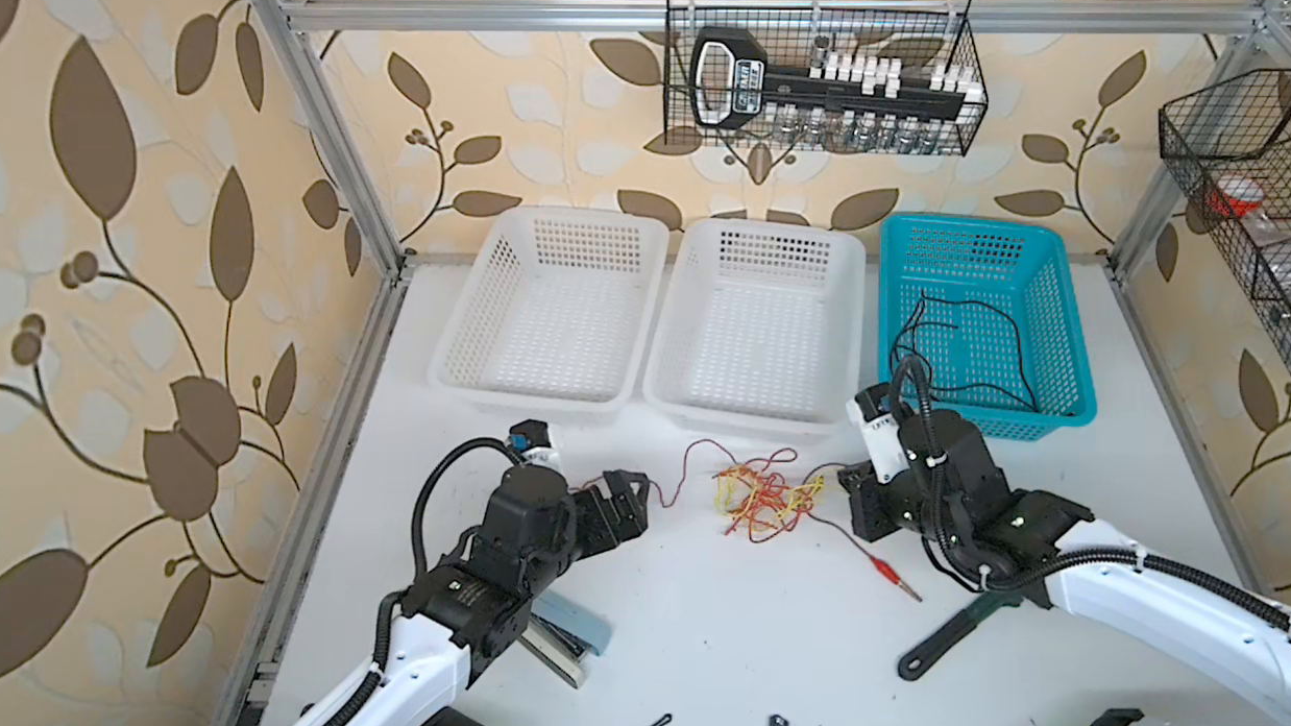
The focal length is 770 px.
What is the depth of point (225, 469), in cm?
86.6
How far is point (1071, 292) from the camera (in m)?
1.049
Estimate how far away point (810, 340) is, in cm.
111.8
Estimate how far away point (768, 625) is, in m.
0.866
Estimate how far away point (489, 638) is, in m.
0.589
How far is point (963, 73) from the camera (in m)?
0.819
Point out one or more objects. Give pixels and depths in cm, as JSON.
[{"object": "black cable", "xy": [903, 340], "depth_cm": 111.2}, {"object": "teal plastic basket", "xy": [1002, 300], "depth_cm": 116.6}, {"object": "green black pipe wrench", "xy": [910, 662], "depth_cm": 83.4}, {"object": "black socket tool set", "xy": [735, 85], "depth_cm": 85.7}]
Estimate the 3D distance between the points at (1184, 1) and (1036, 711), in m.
0.843
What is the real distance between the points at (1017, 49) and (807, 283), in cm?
41.7
